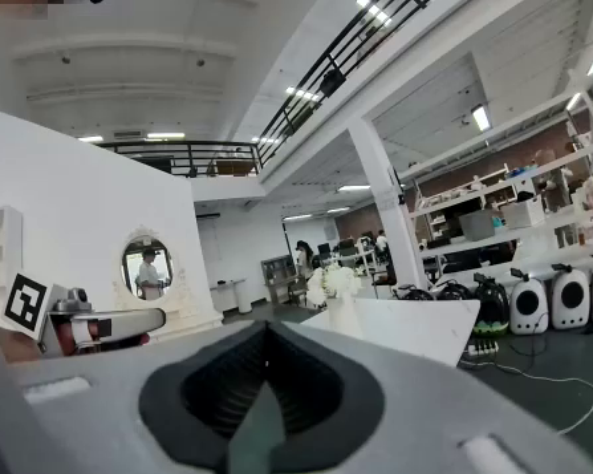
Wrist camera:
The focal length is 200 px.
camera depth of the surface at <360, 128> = 7.0 feet
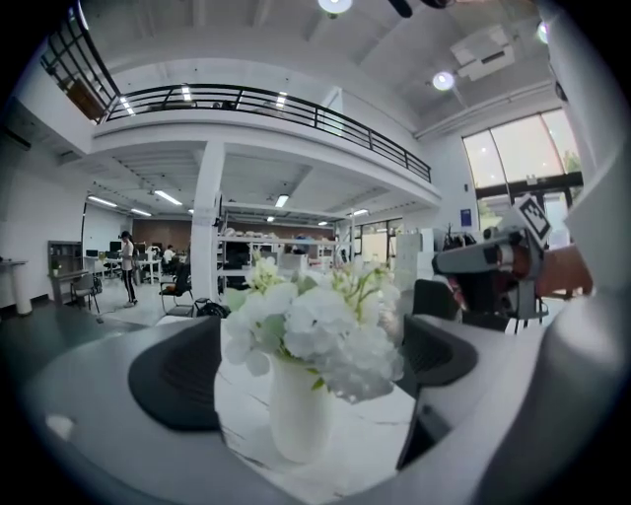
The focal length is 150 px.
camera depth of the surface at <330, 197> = 15.0 feet
